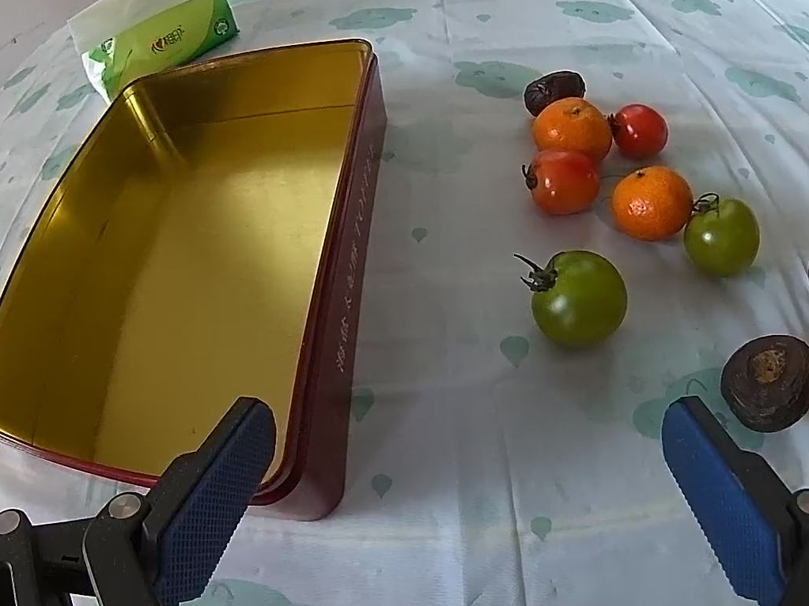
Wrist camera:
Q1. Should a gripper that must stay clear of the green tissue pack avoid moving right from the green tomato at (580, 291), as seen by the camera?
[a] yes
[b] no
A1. b

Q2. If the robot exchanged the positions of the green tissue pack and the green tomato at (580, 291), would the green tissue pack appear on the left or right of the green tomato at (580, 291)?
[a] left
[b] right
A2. b

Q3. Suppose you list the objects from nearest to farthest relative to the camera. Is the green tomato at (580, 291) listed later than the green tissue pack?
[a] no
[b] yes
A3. a

